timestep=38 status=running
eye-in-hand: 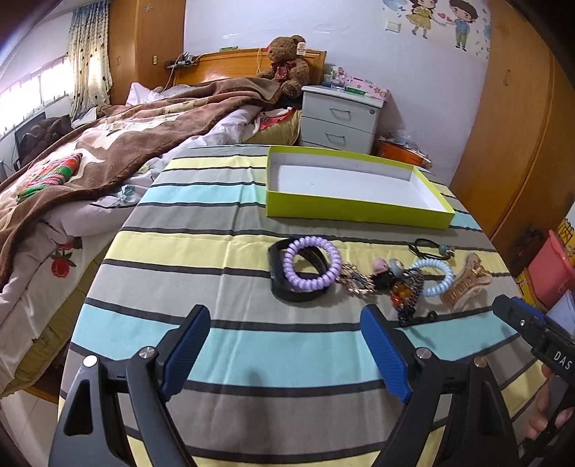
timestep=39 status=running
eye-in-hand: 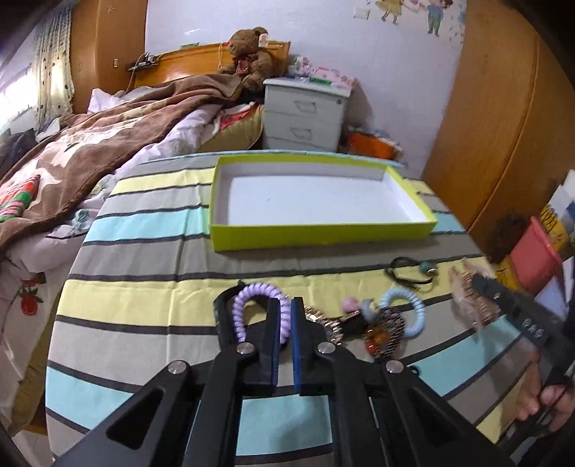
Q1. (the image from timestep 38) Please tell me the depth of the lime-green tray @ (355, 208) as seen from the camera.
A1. 24.7 centimetres

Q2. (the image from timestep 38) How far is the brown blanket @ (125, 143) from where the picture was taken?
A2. 52.2 centimetres

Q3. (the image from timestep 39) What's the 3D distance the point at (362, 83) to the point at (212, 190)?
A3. 136.4 centimetres

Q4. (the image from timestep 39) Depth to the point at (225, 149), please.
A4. 82.6 centimetres

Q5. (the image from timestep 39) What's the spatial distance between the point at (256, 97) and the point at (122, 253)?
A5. 108.4 centimetres

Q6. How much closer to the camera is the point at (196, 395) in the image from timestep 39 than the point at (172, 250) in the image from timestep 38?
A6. 14.7 centimetres

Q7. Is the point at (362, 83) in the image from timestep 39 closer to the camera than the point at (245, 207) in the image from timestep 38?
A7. no

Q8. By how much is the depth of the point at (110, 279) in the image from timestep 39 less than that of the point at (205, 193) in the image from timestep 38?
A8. 11.2 centimetres

